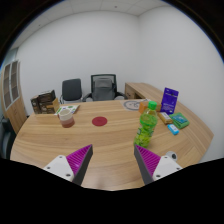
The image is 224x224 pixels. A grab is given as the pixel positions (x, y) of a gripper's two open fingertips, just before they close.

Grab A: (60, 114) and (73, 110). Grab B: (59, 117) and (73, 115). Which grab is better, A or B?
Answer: B

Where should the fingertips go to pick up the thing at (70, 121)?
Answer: [[58, 119], [73, 114]]

